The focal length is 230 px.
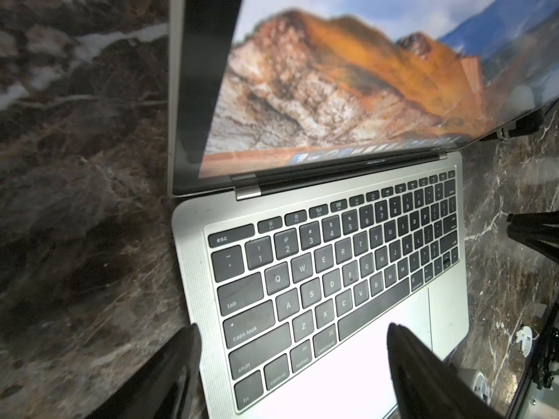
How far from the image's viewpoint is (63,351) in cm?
10.7

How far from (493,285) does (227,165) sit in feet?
1.460

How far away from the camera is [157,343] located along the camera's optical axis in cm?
12.4

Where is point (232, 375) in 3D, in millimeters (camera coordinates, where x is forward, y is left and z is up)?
(140, 27, -90)

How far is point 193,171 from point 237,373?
113 mm

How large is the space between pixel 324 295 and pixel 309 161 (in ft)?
0.300

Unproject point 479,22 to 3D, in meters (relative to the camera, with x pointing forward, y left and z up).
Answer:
(0.069, -0.063, 0.055)

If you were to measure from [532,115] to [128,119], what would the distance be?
353mm

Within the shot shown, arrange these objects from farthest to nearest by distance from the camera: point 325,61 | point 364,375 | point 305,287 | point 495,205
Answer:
point 495,205, point 364,375, point 305,287, point 325,61

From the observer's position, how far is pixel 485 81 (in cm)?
10.9

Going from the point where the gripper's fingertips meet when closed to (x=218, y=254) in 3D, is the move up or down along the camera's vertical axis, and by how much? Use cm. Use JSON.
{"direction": "up", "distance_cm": 2.5}

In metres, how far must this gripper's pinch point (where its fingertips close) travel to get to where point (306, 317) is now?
0.070

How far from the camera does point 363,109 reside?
0.096 meters

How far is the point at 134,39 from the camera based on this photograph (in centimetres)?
11.2

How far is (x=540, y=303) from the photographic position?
478mm

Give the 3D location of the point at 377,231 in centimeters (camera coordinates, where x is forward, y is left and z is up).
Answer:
(19.2, -8.2, -1.7)

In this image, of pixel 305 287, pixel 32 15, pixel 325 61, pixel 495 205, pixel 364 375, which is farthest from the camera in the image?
pixel 495 205

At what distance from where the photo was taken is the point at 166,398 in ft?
0.235

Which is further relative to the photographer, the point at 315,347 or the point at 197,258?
the point at 315,347

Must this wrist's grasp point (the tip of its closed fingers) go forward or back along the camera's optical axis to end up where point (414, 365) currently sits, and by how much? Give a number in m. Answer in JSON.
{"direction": "back", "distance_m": 0.022}

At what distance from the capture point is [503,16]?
6.9 centimetres

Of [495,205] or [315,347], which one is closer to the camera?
[315,347]

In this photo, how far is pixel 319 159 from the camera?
138mm

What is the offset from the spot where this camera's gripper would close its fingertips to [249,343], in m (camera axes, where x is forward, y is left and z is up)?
(0.047, 0.023, -0.026)

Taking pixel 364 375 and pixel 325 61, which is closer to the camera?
pixel 325 61

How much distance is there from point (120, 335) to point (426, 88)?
0.174 metres

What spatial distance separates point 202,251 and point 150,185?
1.57 inches
